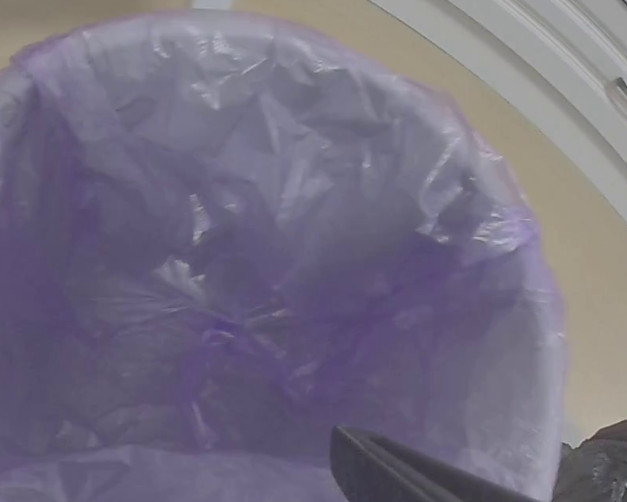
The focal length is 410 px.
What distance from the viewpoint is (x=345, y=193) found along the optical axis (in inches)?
7.71

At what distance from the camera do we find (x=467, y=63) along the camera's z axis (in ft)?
2.354

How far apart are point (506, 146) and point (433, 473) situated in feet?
2.266

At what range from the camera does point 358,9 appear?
66.0 cm

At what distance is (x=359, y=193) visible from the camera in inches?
7.65

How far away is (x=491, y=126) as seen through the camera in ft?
2.215

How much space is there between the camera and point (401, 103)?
6.78 inches

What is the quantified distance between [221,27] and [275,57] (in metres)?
0.024

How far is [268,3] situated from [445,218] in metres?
0.527

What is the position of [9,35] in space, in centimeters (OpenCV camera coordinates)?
(-32.9, -26.0, 34.8)

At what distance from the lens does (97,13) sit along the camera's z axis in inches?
16.50

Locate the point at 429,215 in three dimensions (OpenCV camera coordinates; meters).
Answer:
(0.051, -0.015, 0.190)

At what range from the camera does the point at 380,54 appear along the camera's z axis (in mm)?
625

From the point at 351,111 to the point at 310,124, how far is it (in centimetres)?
1.8

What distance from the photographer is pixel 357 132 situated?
0.177m

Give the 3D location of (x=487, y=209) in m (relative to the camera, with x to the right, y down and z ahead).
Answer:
(0.073, -0.016, 0.178)

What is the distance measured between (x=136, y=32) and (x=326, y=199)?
0.112 meters
